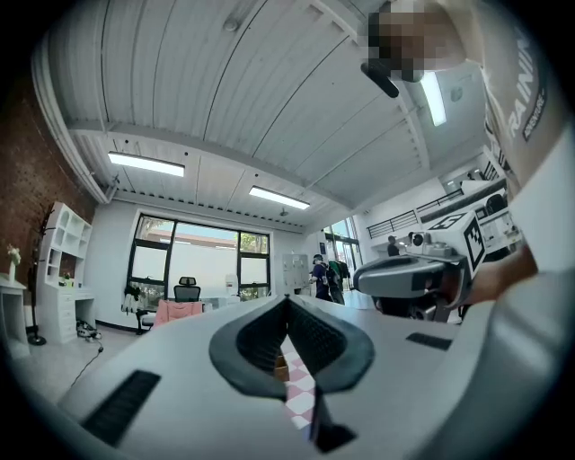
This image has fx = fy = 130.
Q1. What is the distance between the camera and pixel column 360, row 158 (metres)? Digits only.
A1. 1.96

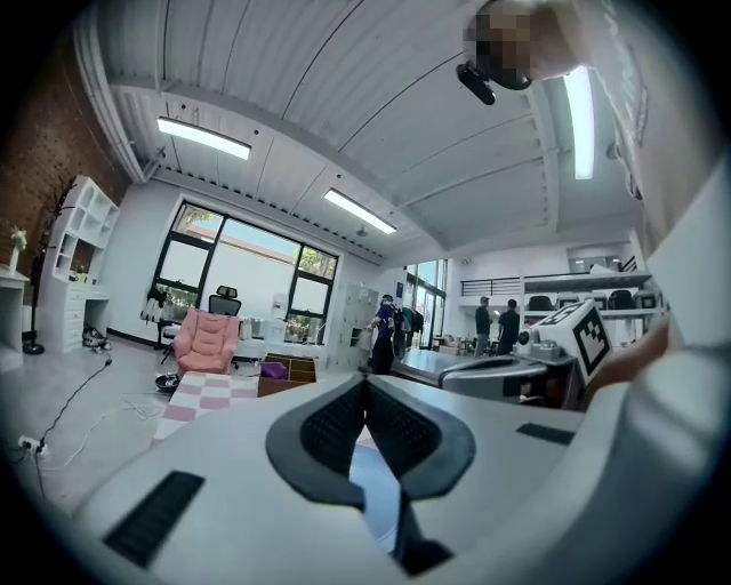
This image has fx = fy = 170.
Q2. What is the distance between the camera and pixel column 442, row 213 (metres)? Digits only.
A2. 2.47

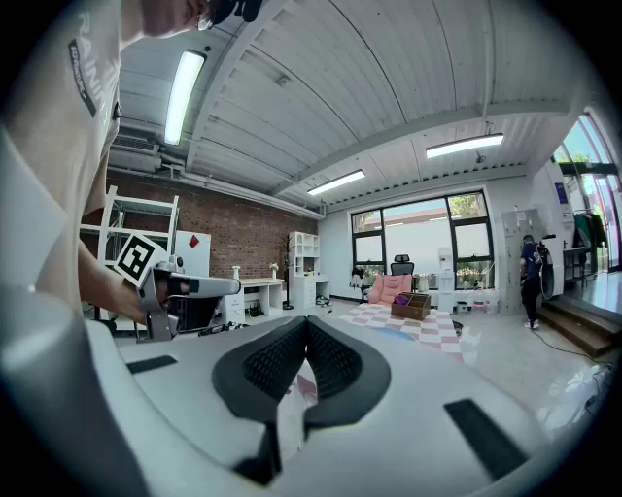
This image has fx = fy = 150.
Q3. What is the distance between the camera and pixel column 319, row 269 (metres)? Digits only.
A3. 4.47

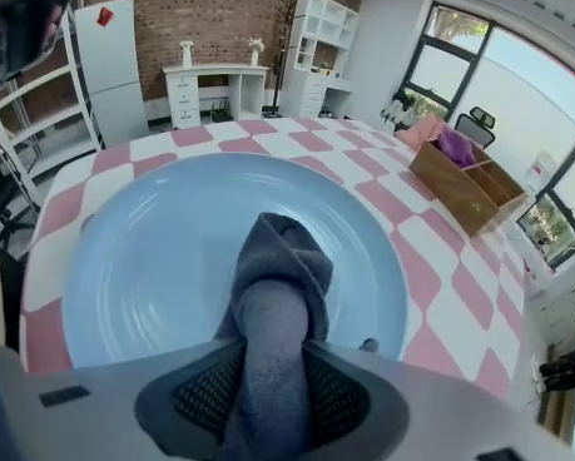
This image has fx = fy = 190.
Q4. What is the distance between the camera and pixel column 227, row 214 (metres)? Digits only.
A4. 0.18

